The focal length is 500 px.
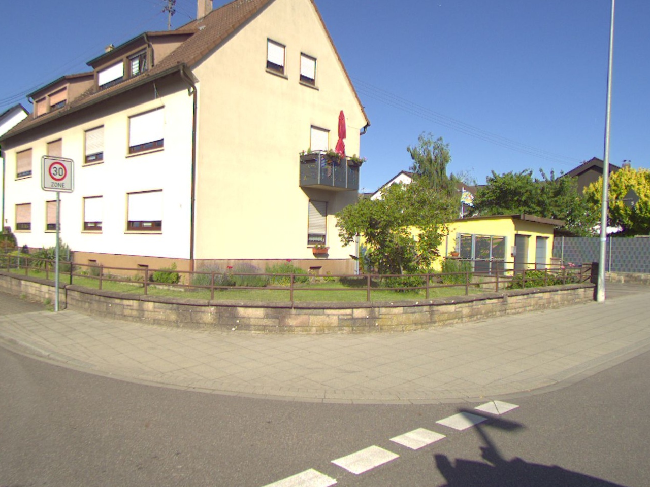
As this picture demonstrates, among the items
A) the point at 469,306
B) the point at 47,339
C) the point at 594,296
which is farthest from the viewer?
the point at 594,296

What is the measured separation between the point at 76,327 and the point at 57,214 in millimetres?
16767

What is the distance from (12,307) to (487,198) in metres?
32.5

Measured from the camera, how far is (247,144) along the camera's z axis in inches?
664

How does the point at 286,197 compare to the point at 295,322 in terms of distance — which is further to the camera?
the point at 286,197

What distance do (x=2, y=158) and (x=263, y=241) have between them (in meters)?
19.0

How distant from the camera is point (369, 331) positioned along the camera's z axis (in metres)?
8.54

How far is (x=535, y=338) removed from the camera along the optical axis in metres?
8.79

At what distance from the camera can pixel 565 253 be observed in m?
27.7

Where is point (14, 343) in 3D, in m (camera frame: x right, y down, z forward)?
(-4.82, 1.49, 7.32)

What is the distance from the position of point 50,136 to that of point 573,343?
23.0 meters

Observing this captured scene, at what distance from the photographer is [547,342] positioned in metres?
8.58

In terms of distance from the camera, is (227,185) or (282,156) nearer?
(227,185)

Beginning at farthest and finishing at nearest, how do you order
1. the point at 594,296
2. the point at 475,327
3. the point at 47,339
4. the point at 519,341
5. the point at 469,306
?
the point at 594,296, the point at 469,306, the point at 475,327, the point at 519,341, the point at 47,339

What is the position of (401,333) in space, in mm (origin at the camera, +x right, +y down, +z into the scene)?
(1246, 1439, 8591)

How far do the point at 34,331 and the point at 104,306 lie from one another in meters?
1.51

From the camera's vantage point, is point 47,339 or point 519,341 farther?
point 519,341

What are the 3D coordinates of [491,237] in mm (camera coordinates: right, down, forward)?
(6631, -238, 21346)

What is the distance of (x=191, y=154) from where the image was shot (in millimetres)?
15550

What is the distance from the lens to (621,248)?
26.2 metres

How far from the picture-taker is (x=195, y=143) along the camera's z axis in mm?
15264

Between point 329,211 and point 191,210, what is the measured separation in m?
6.54

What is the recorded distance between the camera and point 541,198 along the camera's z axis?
33.1 meters
